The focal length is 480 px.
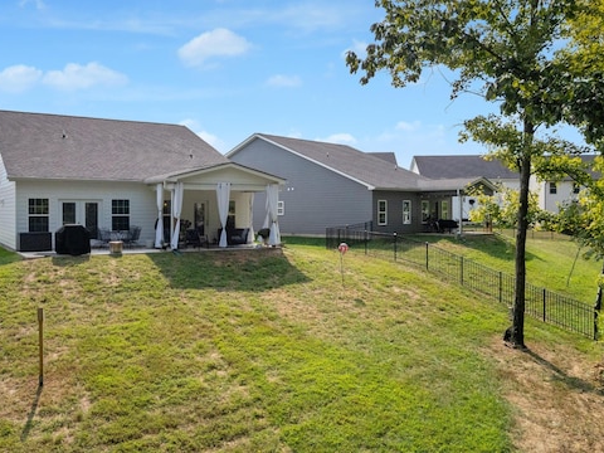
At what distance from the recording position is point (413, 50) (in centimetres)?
738

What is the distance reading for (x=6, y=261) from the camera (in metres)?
13.8

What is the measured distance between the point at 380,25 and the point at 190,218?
14.5 m

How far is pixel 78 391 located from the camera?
7.39 meters

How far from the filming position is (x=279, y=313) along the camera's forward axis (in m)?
11.6

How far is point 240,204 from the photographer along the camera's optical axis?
2182 centimetres

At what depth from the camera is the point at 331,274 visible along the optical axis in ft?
50.0

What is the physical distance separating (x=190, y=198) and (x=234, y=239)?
348 cm

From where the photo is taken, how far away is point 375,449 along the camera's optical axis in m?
6.91

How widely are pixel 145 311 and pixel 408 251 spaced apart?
13185 mm

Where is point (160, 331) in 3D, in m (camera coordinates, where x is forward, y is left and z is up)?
(9.78, 2.92, -2.16)

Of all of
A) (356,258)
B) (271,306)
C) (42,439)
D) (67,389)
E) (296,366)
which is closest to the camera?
(42,439)

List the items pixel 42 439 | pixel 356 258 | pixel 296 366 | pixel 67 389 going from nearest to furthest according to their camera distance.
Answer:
pixel 42 439
pixel 67 389
pixel 296 366
pixel 356 258

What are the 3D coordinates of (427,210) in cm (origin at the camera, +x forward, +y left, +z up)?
(2923, -732, 92)

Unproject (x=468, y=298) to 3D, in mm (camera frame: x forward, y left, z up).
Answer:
(15082, -5002, -2187)

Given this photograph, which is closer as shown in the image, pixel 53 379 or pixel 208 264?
pixel 53 379

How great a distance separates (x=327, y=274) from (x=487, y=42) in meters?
7.71

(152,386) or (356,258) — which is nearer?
(152,386)

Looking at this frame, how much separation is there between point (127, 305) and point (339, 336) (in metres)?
4.95

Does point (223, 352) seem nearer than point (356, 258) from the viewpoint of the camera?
Yes

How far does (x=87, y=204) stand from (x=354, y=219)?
44.4 ft

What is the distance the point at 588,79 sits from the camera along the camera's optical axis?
4732 millimetres

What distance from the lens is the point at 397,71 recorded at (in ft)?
30.8
